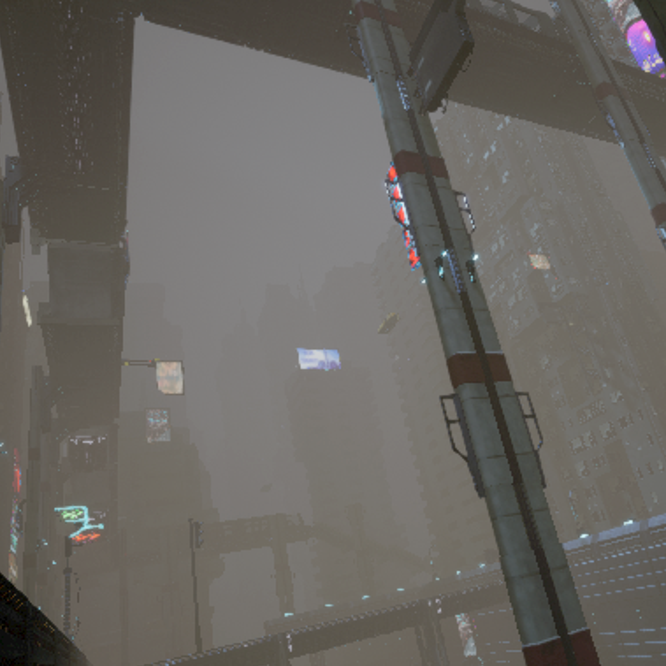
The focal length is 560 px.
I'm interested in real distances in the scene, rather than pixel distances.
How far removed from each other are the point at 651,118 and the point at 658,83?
2680mm

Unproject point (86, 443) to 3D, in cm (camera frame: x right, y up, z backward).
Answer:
(-2733, -1296, -6844)

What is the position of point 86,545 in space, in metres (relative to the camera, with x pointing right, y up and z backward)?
(-33.11, -29.73, -81.81)

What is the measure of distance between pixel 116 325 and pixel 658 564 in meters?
47.9

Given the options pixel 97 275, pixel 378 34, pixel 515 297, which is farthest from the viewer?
pixel 515 297

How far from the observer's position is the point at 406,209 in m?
21.5

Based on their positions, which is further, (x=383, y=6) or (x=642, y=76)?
(x=642, y=76)

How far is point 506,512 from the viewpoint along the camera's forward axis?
16093mm

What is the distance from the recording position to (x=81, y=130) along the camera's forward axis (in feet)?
116

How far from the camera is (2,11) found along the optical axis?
3085cm

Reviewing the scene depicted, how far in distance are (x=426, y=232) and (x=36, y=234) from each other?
33835 millimetres

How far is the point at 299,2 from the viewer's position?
3078cm

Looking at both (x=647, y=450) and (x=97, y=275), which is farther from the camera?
(x=647, y=450)

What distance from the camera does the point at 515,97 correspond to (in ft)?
123

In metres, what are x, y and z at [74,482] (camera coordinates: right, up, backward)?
(-31.09, -18.80, -73.94)

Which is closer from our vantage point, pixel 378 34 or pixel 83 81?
pixel 378 34

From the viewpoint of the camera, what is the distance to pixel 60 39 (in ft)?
101

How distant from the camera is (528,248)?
76473mm

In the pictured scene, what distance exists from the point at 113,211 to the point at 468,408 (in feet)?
110

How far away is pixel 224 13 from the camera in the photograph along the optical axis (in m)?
31.0

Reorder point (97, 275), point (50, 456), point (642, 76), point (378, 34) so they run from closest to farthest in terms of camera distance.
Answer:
1. point (378, 34)
2. point (642, 76)
3. point (97, 275)
4. point (50, 456)

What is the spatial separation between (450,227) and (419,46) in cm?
839

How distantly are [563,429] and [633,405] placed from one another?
11.9 meters
